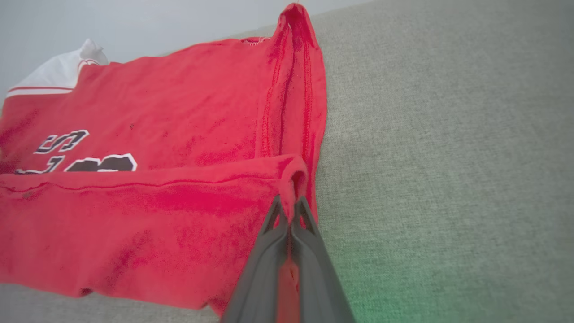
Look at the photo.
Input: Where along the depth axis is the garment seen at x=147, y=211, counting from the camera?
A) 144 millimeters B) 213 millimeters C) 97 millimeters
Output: A
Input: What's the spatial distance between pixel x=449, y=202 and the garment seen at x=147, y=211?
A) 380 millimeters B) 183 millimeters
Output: B
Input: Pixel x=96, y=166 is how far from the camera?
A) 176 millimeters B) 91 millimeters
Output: A
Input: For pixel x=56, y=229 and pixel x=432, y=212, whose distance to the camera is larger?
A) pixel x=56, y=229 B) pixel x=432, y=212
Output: A
